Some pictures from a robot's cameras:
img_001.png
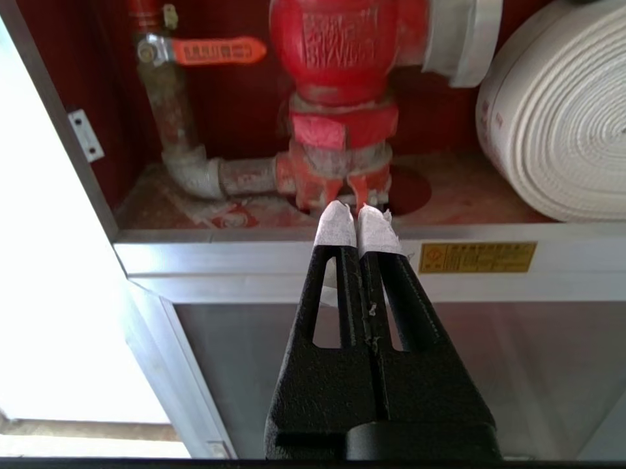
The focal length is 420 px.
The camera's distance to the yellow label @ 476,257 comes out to 35 cm.
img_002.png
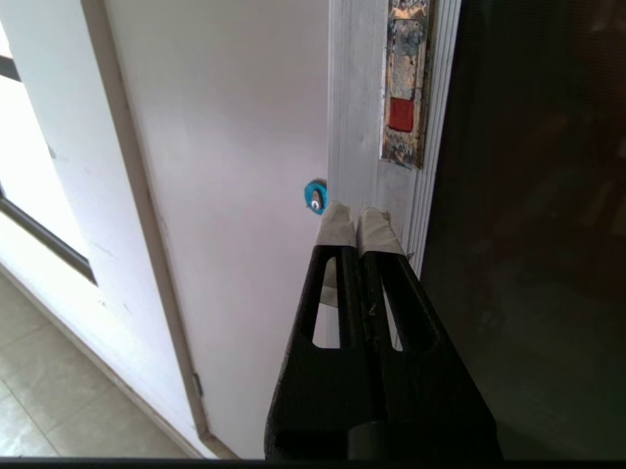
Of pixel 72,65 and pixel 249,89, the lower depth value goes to pixel 249,89.
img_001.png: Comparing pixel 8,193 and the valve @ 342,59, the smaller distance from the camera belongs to the valve @ 342,59.
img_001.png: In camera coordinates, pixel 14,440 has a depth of 109 cm.
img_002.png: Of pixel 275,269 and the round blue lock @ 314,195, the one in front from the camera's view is the round blue lock @ 314,195.
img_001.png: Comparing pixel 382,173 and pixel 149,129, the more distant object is pixel 149,129.
